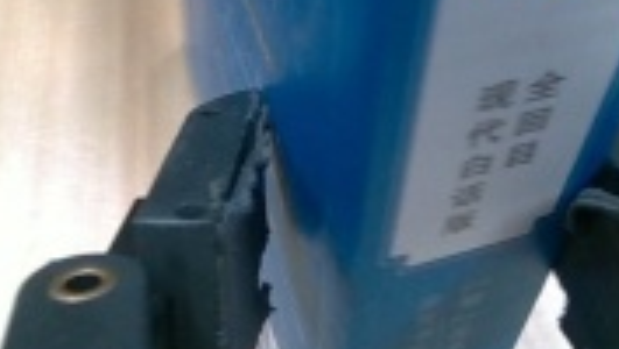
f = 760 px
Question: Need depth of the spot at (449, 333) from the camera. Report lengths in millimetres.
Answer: 92 mm

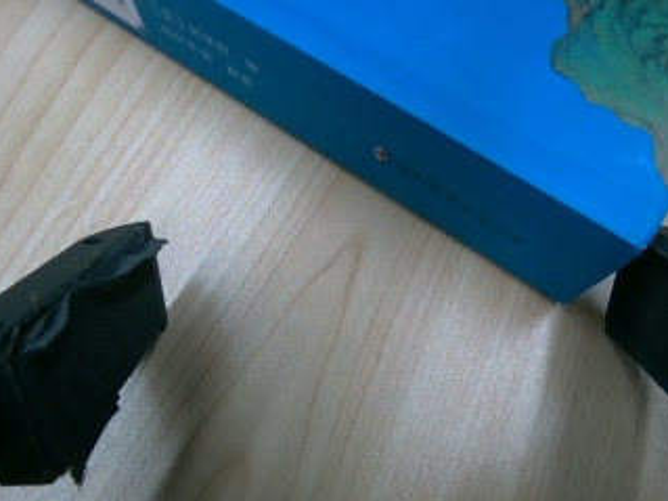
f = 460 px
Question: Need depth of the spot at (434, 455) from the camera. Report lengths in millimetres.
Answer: 85 mm

